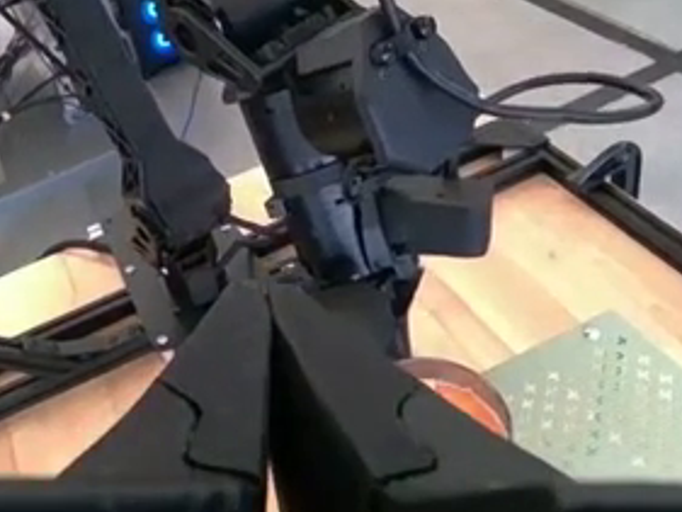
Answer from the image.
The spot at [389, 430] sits 0.2 feet from the camera.
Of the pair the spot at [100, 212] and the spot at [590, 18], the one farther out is the spot at [590, 18].
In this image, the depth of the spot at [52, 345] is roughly 2.2 feet.
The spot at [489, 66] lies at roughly 8.2 feet from the camera.
